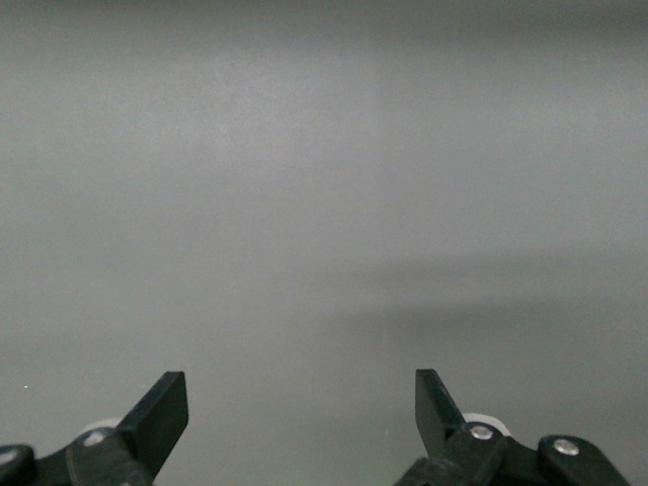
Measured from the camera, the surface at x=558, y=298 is 57.1 cm away.
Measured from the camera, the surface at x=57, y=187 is 55.7 cm away.
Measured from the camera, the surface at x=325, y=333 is 58.8 cm away.
